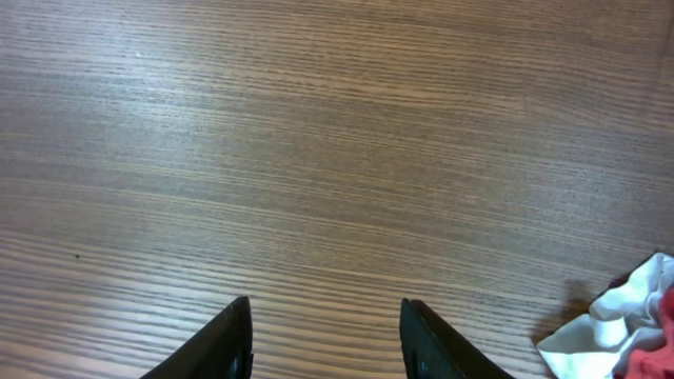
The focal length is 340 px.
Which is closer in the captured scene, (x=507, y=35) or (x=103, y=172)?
(x=507, y=35)

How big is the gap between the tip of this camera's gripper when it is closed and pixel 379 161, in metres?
0.150

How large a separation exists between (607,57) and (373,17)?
0.149 meters

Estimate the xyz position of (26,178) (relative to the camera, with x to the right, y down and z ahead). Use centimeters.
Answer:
(-23.0, -0.8, 25.4)

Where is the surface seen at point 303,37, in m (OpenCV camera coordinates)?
(-0.020, -0.100, 0.225)

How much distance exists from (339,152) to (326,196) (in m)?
0.032

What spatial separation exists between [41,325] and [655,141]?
462 mm

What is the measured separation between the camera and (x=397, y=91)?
22.5cm

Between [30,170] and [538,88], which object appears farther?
[30,170]

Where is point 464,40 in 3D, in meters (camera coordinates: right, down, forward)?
(0.084, -0.095, 0.218)

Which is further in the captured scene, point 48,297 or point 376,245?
point 48,297

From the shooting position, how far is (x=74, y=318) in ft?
0.870

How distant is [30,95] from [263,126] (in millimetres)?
174

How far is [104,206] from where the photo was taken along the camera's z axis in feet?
0.825

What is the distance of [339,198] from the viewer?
23.6 cm

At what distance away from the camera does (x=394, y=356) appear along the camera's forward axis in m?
0.248

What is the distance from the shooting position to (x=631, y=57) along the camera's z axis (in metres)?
0.212

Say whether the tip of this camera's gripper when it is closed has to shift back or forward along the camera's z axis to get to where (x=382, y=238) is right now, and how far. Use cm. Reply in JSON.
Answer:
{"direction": "forward", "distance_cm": 14.3}

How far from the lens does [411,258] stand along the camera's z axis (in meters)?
0.238

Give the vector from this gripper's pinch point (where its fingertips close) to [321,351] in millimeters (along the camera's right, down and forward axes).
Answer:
(-9, 85, 157)

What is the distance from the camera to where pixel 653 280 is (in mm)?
224

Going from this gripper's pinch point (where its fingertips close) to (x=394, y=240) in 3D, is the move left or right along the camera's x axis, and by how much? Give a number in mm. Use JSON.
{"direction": "right", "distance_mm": 42}

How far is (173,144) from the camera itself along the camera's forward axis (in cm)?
24.1

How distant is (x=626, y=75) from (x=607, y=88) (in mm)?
13

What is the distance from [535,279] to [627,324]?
2.45 inches
